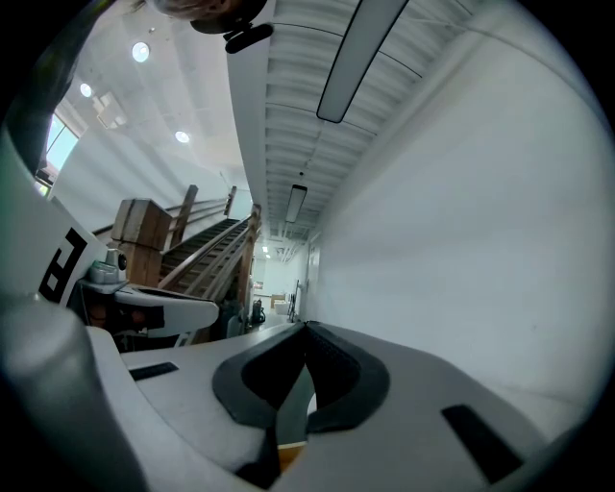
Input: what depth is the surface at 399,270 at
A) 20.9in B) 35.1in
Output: B
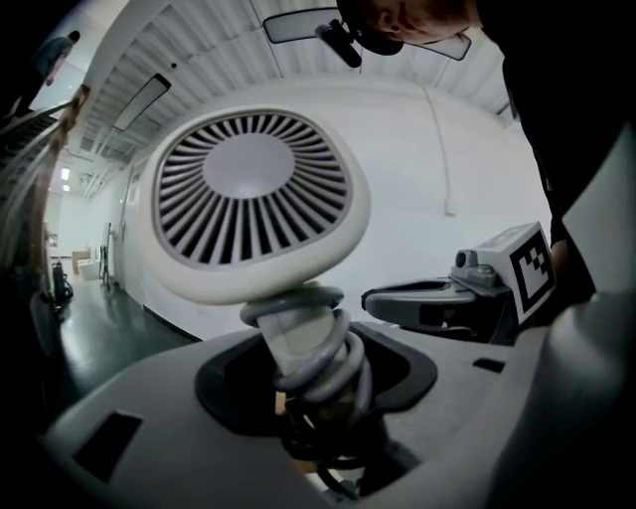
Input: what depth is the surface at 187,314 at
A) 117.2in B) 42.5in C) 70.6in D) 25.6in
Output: B
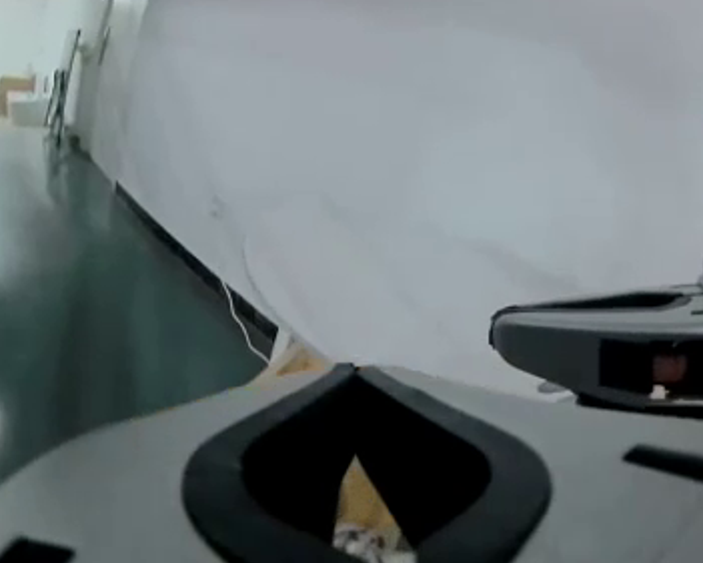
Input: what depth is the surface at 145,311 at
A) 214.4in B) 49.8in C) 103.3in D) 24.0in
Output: B
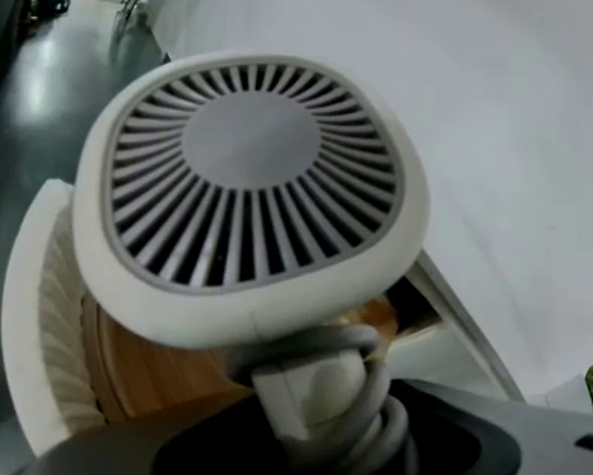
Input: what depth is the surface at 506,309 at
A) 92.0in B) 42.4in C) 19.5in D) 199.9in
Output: C
